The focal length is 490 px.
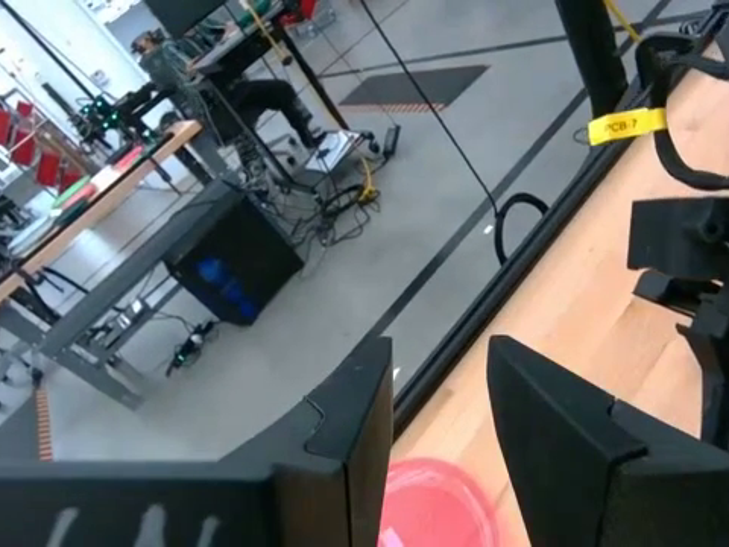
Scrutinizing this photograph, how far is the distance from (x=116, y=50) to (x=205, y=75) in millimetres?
2455

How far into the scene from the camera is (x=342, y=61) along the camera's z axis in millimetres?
4428

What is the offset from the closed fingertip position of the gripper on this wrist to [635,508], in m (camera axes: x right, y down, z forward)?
(0.013, 0.005, -0.057)

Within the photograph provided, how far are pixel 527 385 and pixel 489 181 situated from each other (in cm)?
229.9

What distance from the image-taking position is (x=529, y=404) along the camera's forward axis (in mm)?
80

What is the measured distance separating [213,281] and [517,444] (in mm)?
2406

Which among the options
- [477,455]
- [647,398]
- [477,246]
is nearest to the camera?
[647,398]

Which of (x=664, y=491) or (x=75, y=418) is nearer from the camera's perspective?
(x=664, y=491)

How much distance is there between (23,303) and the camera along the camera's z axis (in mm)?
2418

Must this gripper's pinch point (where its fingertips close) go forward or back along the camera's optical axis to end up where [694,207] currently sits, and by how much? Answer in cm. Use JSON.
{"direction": "forward", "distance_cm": 7.4}

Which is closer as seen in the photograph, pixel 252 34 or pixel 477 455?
pixel 477 455

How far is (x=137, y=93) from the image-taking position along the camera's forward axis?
8.837 ft

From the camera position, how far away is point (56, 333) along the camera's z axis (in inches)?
91.13

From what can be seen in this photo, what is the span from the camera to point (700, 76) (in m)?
0.585

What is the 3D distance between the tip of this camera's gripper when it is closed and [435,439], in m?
0.356

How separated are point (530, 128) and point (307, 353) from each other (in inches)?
60.03

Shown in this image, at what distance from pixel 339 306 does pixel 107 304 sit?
3.600 ft

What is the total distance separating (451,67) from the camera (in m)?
3.464

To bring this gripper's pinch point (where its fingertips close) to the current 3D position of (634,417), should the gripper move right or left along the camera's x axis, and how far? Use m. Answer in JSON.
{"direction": "right", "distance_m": 0.021}

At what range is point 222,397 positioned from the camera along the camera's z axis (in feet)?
7.349

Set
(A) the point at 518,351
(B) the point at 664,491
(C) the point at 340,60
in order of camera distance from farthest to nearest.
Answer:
(C) the point at 340,60 → (A) the point at 518,351 → (B) the point at 664,491

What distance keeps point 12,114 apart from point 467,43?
334.3 centimetres

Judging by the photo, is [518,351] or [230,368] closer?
[518,351]

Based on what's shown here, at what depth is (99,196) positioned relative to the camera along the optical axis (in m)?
2.251

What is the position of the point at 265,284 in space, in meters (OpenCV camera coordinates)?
(-0.503, 0.059, 2.545)

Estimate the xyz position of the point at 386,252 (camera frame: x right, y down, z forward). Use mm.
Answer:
(108, -97, 2344)

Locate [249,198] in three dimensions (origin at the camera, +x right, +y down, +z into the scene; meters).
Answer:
(-0.544, -0.358, 2.388)
